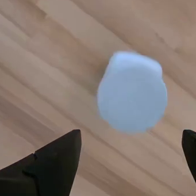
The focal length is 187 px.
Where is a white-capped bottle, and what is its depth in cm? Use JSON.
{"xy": [133, 92], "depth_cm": 10.5}
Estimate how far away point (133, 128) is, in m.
0.11
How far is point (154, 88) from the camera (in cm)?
10.4
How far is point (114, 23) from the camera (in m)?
0.17
